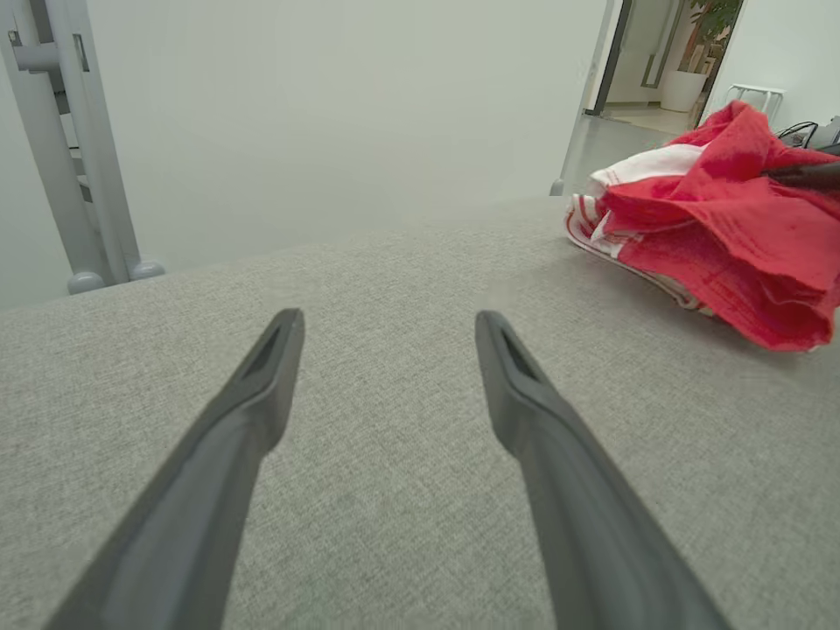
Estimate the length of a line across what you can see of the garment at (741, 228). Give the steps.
True span ≈ 12.2 cm
Edges: (695, 309), (789, 147)
Apparent span = √((789 − 695)² + (309 − 147)²) = 187 px
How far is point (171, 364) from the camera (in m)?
0.200
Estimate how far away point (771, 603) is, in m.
0.129
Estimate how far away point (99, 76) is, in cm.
44.3
